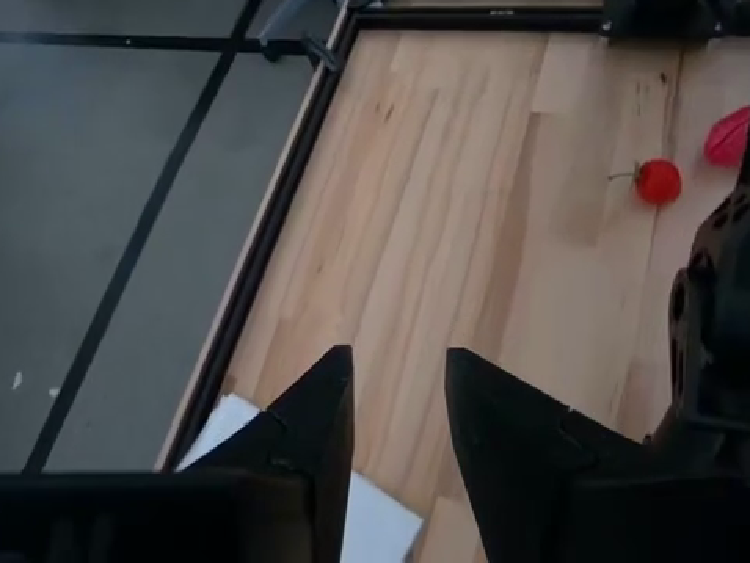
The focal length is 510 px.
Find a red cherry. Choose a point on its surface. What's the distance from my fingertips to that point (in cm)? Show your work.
Where the fingertips would meet: at (400, 373), depth ≈ 11.0 cm
Red cherry: at (658, 176), depth ≈ 48.0 cm
Forward = object depth − fingertip depth = 48.0 − 11.0 = 37.0 cm
Right of the fingertips ≈ 28.0 cm
Down from the fingertips ≈ -12.3 cm
Distance = √(forward² + right² + down²) = √(37.0² + 28.0² + (-12.3)²) = 48.0 cm
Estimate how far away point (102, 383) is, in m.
1.593
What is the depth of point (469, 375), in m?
0.090
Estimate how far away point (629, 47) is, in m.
0.572
